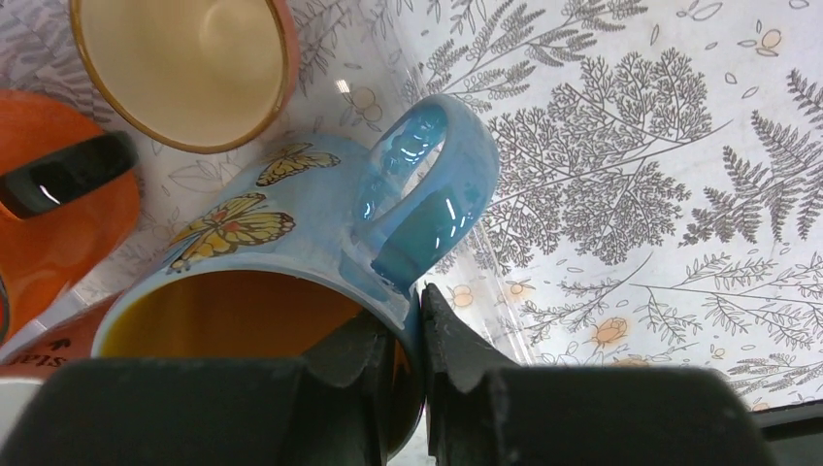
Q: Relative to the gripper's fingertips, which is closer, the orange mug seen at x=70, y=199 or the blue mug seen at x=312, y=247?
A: The blue mug
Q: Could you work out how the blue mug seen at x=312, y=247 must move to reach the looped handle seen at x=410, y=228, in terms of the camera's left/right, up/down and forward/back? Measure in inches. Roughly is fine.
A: 1 inch to the right, 0 inches up, 0 inches forward
